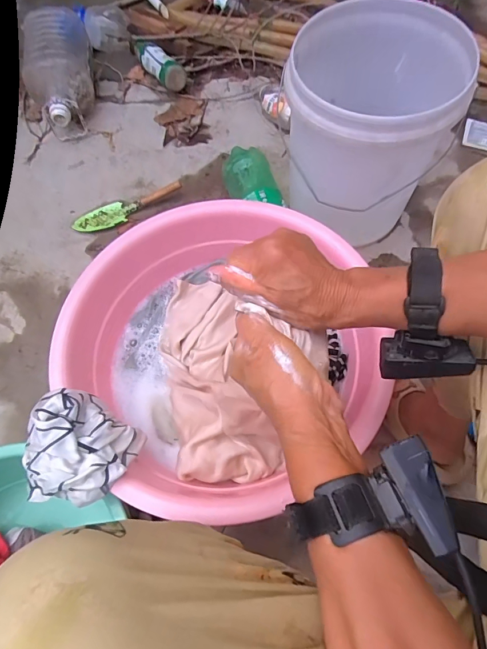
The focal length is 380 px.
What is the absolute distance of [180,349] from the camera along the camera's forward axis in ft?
2.153

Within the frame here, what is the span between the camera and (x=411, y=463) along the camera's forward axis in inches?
9.82

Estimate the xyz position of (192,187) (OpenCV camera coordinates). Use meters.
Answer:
(-0.122, -0.326, 0.911)

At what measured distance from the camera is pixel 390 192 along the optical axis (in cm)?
66.4

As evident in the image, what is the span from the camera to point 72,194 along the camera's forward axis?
0.904 metres

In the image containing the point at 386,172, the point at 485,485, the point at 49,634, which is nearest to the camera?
the point at 49,634

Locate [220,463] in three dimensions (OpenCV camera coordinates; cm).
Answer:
(-3.2, 19.7, 53.7)

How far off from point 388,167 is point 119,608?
2.119 ft

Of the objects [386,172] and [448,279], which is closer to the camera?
[448,279]

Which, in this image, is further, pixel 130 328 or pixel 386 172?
pixel 130 328

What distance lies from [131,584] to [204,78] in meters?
1.177

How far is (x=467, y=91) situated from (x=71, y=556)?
688 millimetres

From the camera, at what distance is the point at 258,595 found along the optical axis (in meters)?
0.218

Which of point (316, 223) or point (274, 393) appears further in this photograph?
point (316, 223)

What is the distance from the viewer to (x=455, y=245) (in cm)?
33.3

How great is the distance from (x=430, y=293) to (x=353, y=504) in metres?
0.158

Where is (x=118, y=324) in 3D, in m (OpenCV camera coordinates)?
(-0.224, 0.000, 0.681)

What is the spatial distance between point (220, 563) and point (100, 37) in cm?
132.8

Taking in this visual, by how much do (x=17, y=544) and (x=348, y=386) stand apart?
0.565 metres

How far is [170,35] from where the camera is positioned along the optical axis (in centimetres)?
104.7

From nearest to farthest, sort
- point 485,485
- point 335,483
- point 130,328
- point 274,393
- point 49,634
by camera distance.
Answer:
point 49,634 → point 335,483 → point 274,393 → point 485,485 → point 130,328

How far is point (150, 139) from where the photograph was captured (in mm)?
967

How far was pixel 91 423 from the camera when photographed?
48.1cm
